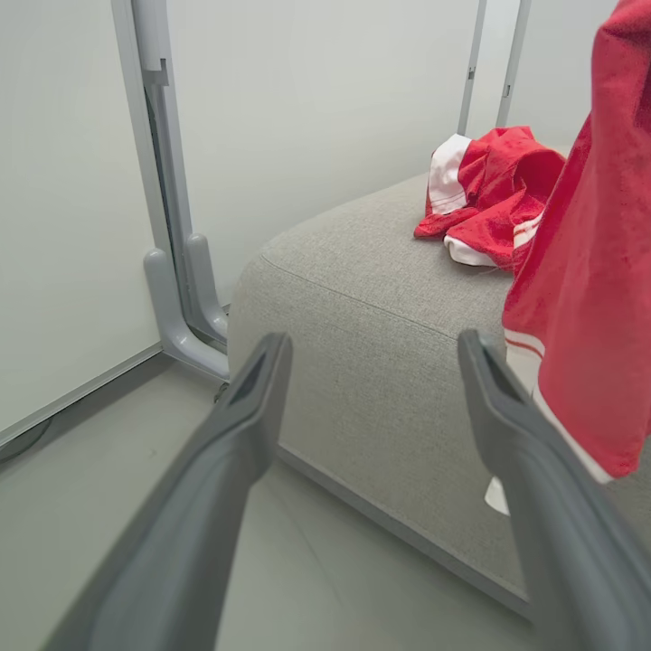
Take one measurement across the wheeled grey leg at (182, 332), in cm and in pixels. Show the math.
True span ≈ 20.0 cm
Edge pixels: (143, 264), (206, 374)
Span in the image = √((206 - 143)² + (374 - 264)²) = 127 px
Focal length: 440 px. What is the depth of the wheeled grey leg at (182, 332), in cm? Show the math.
Distance = focal length · true span / span in the image = 440 · 20.0 / 127 = 69.3 cm
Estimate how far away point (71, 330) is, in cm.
60.2
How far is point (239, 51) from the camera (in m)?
0.68
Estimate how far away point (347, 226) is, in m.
0.51
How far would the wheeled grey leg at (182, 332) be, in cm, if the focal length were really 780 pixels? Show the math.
Distance = focal length · true span / span in the image = 780 · 20.0 / 127 = 122.8 cm
